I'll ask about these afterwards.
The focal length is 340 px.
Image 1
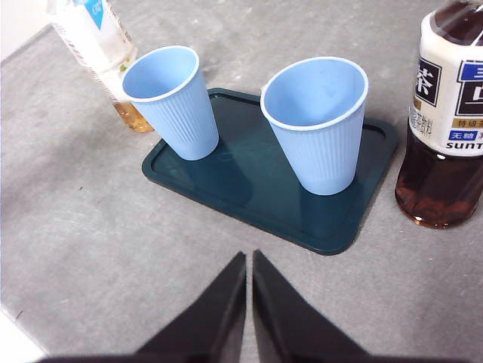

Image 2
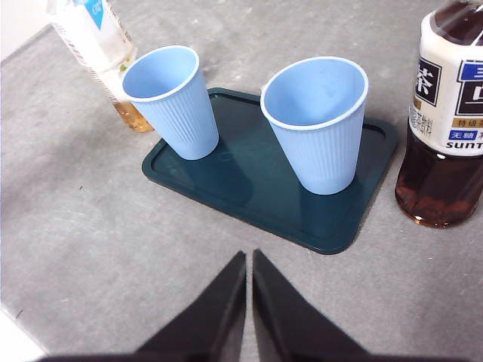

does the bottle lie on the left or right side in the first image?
left

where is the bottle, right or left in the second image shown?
left

